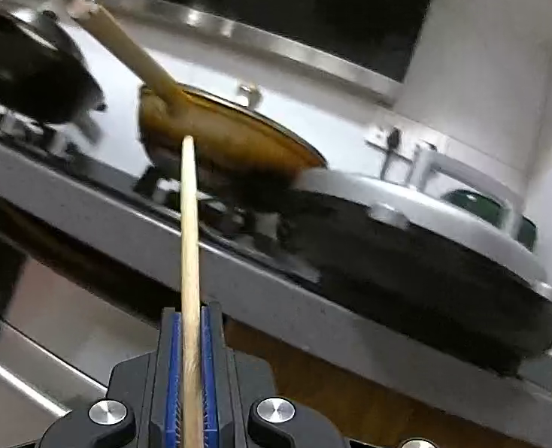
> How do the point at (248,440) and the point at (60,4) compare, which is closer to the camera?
Pretty sure it's the point at (248,440).
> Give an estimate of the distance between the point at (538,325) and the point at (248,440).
About 35.1 cm apart.
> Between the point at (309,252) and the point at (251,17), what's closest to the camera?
The point at (309,252).
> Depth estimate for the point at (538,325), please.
Maybe 34.0 cm.
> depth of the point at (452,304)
About 33.6 cm.
